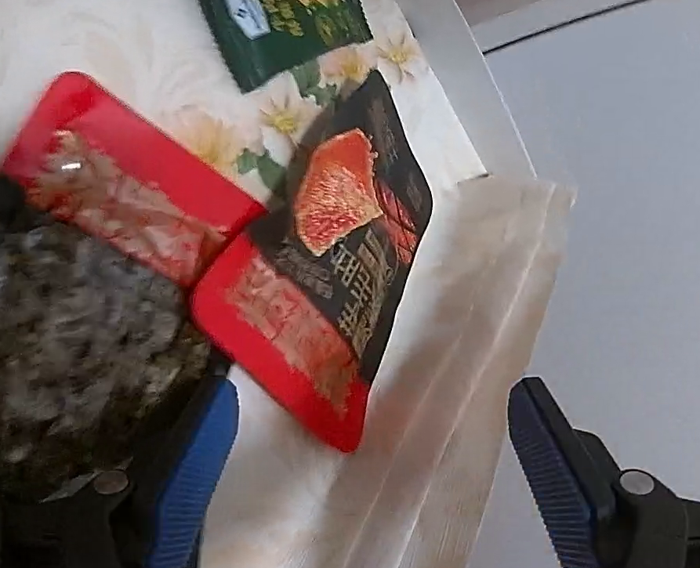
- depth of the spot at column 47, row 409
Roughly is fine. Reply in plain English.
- The camera sees the spot at column 47, row 409 at a depth of 0.10 m.
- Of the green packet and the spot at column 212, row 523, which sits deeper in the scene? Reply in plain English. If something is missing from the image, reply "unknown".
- Out of the green packet and the spot at column 212, row 523, the one further from the camera is the green packet.
